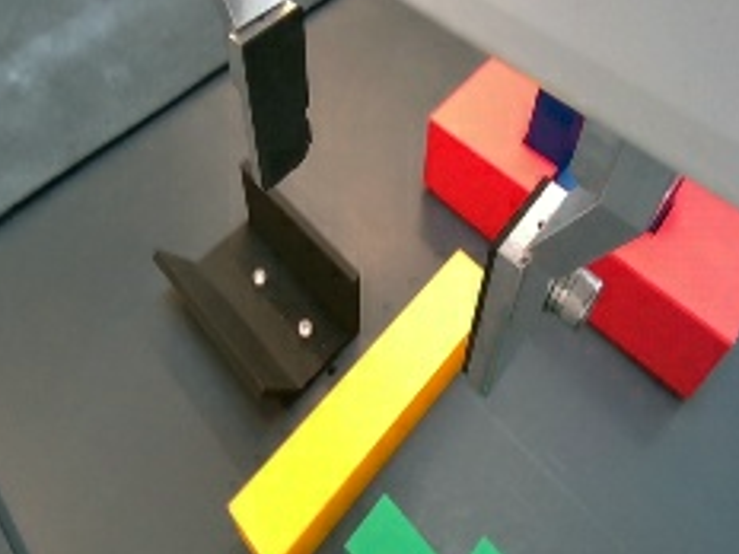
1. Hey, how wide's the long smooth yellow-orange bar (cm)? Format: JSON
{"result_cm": 5.0}
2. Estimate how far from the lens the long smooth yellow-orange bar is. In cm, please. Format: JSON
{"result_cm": 27.3}
